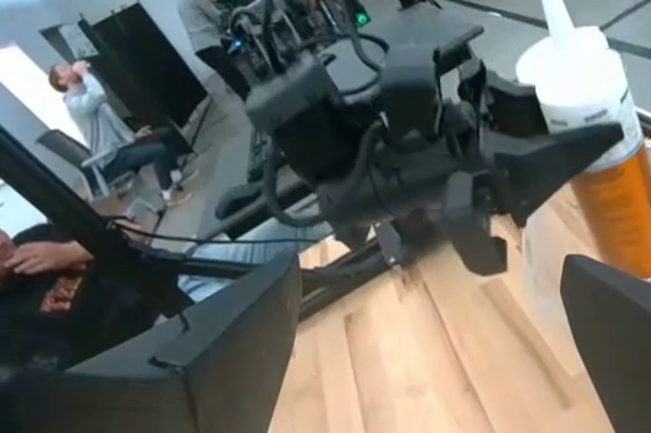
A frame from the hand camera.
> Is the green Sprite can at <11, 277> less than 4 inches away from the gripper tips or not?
Green Sprite can not found
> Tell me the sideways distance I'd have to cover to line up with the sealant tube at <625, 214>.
Right 6.0 inches
